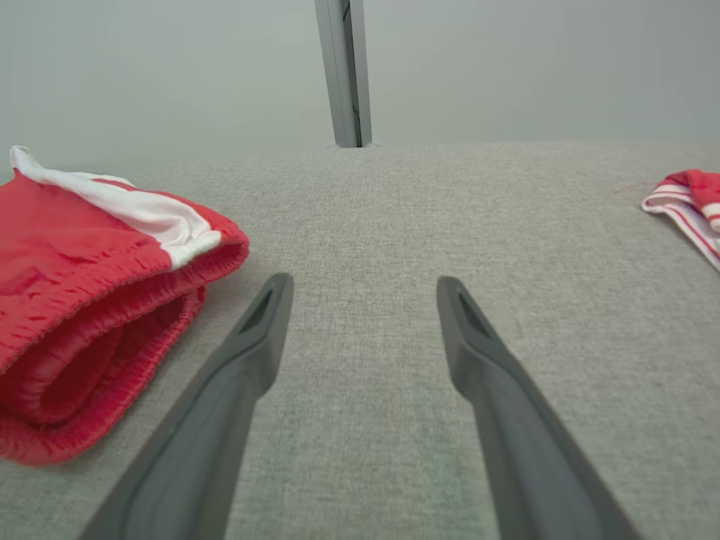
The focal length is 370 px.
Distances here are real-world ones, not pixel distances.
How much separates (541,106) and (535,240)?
458 mm

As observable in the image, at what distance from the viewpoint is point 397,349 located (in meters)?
0.146

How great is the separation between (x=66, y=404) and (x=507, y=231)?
208mm

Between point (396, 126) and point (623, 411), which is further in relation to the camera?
point (396, 126)

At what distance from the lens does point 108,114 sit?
0.640 metres

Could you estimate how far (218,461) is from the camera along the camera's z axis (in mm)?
62

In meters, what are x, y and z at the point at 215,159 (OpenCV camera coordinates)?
(-0.130, -0.100, 0.330)

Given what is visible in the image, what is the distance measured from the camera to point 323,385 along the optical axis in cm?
13.7

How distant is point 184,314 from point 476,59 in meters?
0.540

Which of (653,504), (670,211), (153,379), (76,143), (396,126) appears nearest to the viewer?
(653,504)

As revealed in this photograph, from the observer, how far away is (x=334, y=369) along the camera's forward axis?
142 mm

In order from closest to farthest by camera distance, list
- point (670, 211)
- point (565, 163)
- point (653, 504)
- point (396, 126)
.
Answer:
point (653, 504) → point (670, 211) → point (565, 163) → point (396, 126)

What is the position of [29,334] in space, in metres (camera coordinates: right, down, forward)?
(-0.095, 0.019, 0.104)

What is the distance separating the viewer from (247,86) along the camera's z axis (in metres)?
0.581

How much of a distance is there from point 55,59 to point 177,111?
0.210 metres

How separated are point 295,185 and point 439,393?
187 mm

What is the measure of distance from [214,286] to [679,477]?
0.195 meters

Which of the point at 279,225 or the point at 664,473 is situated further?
the point at 279,225

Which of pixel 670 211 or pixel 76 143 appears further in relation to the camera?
pixel 76 143

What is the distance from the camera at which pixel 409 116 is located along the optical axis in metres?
0.581

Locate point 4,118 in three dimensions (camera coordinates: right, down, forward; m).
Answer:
(-0.675, -0.286, 0.672)

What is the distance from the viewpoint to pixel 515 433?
2.52 inches

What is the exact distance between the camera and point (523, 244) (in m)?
0.190
